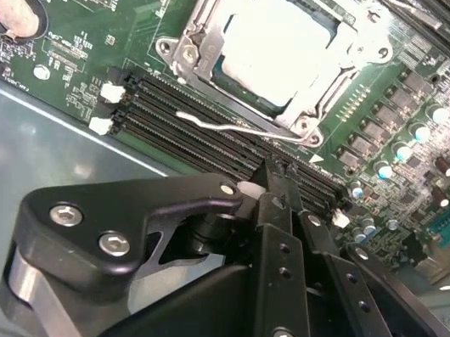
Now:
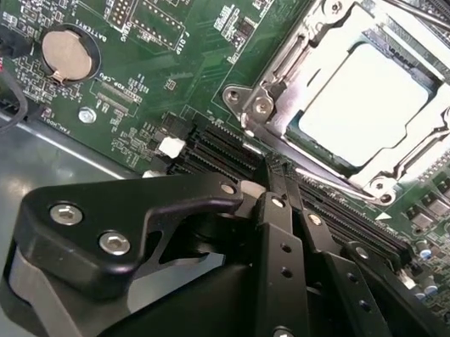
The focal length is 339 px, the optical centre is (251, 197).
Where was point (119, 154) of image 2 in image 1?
[73, 108]
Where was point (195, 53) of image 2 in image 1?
[128, 9]
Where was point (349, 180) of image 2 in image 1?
[276, 121]
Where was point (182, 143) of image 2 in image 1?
[122, 89]
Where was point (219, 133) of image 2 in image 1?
[156, 82]
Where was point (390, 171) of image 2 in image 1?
[312, 111]
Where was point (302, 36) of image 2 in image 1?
out of view
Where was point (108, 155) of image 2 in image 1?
[64, 110]
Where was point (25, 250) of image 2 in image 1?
on the gripper
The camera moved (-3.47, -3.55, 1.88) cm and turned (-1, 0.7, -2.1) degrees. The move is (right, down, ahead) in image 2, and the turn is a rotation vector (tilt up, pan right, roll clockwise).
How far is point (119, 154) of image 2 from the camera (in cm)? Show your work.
Same point in image 1: (73, 108)
Lens distortion: small
With the camera's turn undone = (73, 108) rotated by (1, -0.7, 2.1) degrees = (70, 94)
Disparity in y = 94 - 154 = -60 px
Pixels from centre = 94 - 197 = -103 px
Depth = (focal length * move down - pixels from centre * move ahead) / disparity = (339 * (-3.55) - (-103) * 1.88) / (-60) = (-1203.45 - (-193.64)) / (-60) = -1009.81 / (-60) = 16.8 cm
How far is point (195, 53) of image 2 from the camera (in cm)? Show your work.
Same point in image 1: (128, 9)
Lens distortion: small
With the camera's turn undone = (128, 9) rotated by (1, -0.7, 2.1) degrees = (129, -4)
Disparity in x = 129 - 195 = -66 px
Pixels from centre = 129 - 251 = -122 px
Depth = (focal length * move right - pixels from centre * move ahead) / disparity = (339 * (-3.47) - (-122) * 1.88) / (-66) = (-1176.33 - (-229.36)) / (-66) = -946.97 / (-66) = 14.3 cm
